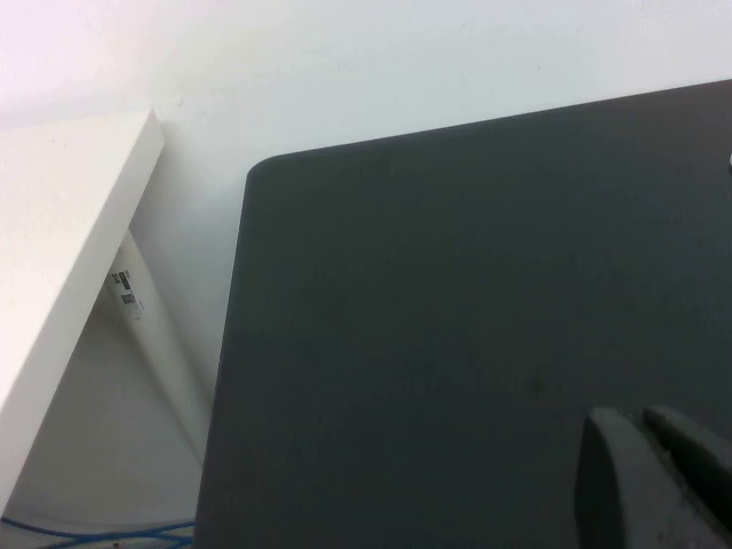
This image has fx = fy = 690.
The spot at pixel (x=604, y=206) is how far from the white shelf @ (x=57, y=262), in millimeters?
about 384 millimeters
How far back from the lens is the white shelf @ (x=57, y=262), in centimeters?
about 46.1 centimeters
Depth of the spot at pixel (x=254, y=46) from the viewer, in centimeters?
about 59.3 centimeters
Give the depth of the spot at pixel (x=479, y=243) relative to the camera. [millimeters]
about 503 millimeters
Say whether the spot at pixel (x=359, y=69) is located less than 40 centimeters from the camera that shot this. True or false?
false
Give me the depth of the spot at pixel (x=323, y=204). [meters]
about 0.574 meters
